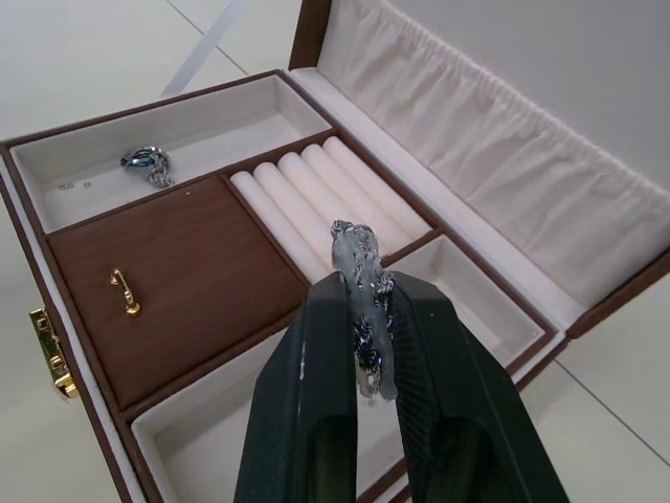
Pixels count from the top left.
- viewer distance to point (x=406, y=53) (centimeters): 21.8
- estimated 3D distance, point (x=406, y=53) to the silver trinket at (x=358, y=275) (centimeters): 16.9
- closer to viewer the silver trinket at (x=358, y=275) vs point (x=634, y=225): silver trinket at (x=358, y=275)
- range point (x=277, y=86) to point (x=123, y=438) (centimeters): 22.3
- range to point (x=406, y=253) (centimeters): 18.4
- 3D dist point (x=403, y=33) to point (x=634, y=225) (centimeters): 14.5
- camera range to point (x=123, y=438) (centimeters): 12.8
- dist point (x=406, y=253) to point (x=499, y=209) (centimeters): 6.0
